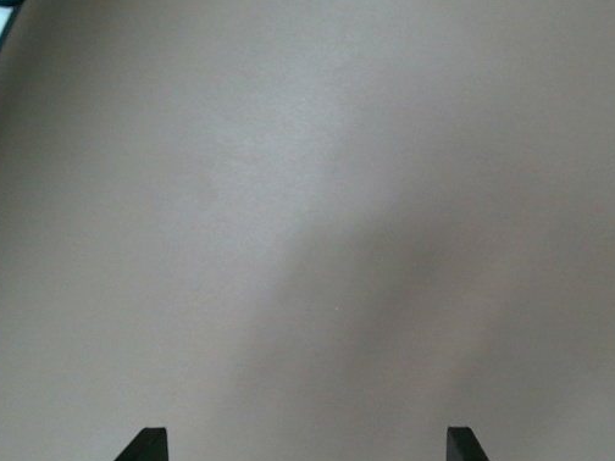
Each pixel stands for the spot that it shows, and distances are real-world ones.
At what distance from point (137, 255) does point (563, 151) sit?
399 mm

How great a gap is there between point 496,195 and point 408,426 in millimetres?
236

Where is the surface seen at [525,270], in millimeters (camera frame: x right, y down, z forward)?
(205, 37, 430)

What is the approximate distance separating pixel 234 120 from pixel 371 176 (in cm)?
13.0

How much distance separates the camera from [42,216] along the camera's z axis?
436 millimetres

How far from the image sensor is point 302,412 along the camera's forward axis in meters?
0.446

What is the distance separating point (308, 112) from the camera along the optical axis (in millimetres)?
424

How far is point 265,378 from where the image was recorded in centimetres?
44.4

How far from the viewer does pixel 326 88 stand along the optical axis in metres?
0.422

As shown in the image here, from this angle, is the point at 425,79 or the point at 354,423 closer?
the point at 425,79

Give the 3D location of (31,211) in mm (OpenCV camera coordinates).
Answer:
(-245, -16, 436)

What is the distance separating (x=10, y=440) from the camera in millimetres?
454

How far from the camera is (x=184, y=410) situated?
1.470ft

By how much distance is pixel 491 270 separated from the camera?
16.96 inches

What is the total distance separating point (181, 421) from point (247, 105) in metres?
0.300

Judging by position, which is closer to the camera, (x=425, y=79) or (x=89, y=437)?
(x=425, y=79)

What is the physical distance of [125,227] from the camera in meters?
0.435

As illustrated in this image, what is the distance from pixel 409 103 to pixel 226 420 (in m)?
0.340

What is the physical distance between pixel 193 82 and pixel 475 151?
0.257 metres

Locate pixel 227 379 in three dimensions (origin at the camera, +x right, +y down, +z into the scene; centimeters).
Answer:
(-7.5, 14.1, 44.5)
